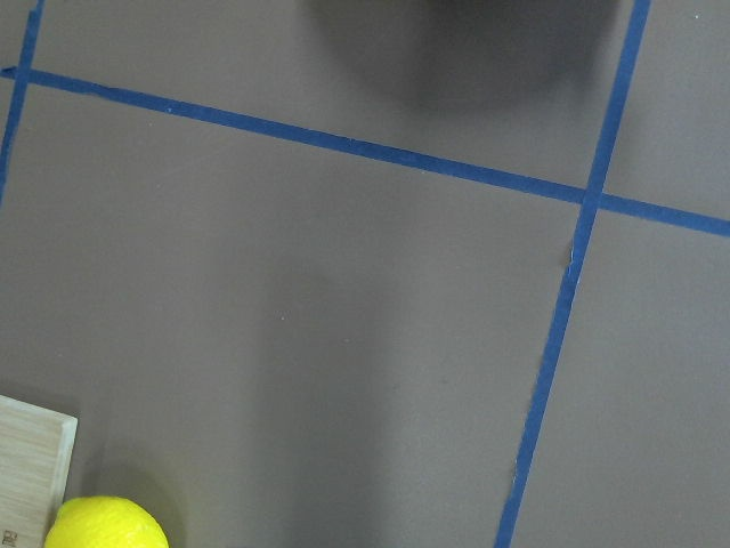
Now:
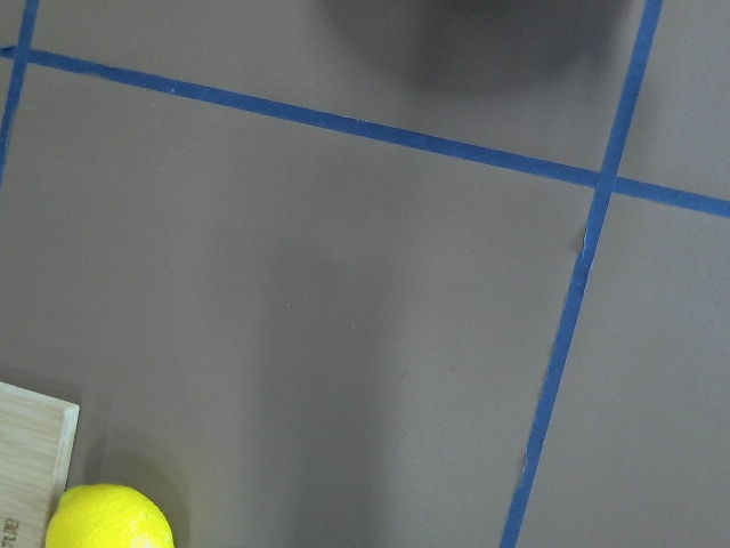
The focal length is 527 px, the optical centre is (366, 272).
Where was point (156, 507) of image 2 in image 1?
[153, 519]
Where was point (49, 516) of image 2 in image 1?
[47, 528]
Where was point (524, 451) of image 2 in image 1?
[514, 462]
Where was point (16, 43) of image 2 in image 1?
[17, 64]
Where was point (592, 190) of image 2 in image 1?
[578, 206]
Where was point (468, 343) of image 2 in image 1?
[458, 355]
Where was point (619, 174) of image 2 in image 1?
[605, 191]
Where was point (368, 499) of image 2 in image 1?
[362, 510]
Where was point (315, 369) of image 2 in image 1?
[309, 382]
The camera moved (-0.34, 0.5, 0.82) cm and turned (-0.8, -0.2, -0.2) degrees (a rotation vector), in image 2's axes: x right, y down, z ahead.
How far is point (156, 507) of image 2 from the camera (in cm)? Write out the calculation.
In image 1: (153, 519)
Lens distortion: small
With the camera's turn undone = (153, 519) rotated by (0.8, 0.2, 0.2) degrees = (156, 509)
Parallax in y = 509 − 507 = 2 px, too small to triangulate
Depth ≈ 35.8 cm
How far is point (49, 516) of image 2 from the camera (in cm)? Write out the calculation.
In image 1: (47, 528)
Lens distortion: small
With the camera's turn undone = (47, 528) rotated by (0.8, 0.2, 0.2) degrees = (51, 517)
Parallax in x = 51 − 49 = 2 px, too small to triangulate
Depth ≈ 36.7 cm
